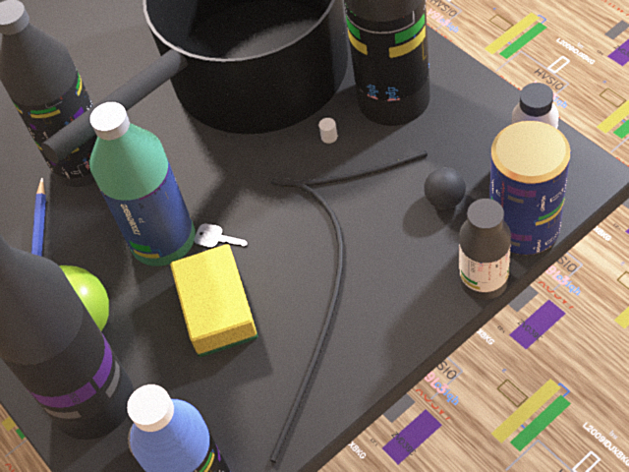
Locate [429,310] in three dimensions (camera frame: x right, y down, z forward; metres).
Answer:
(0.105, 0.068, 0.951)

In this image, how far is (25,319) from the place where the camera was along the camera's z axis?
75.9 cm

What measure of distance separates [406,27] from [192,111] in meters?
0.263

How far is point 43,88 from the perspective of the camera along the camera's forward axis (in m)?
0.956

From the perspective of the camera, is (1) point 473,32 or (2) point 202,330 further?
(1) point 473,32

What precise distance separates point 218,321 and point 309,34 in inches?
11.38

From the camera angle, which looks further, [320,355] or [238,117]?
[238,117]

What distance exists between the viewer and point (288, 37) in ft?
3.783

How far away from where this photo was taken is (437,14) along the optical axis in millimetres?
2016

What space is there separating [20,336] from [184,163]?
1.170 feet

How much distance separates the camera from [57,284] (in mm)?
778

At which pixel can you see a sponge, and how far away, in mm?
(213, 301), 943 mm

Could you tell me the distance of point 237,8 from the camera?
3.898 ft

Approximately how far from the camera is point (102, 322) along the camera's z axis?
3.111 feet

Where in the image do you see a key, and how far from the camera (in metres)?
(213,237), 1.021 metres

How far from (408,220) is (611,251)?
782mm

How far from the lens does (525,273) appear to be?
0.960m

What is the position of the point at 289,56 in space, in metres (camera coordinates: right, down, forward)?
(-0.024, -0.173, 1.006)

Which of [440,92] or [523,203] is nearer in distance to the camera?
[523,203]
